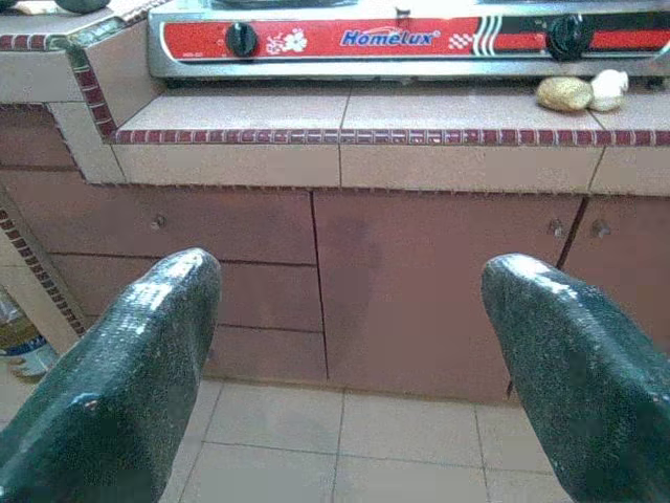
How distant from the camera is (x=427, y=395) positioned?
0.933 m

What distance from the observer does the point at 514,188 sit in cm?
49.7

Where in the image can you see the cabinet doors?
(420, 282)

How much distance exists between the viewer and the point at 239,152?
19.89 inches

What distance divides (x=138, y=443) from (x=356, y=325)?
740mm

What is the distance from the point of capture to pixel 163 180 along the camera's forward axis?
0.546 m

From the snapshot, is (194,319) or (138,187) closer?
(194,319)

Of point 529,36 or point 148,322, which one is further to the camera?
point 529,36

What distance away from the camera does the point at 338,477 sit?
32.74 inches

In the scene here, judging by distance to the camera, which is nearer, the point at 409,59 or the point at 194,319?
the point at 194,319

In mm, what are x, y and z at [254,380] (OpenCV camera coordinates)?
(-186, 311, 975)

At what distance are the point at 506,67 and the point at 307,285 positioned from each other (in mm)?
439

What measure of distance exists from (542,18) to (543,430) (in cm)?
57.0

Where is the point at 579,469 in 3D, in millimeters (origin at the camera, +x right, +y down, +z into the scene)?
(40, 36, 69)

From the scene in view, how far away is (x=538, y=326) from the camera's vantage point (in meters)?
0.079

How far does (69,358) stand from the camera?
0.203 feet

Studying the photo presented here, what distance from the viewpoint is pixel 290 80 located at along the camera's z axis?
0.590 m

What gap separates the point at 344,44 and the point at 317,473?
30.40 inches
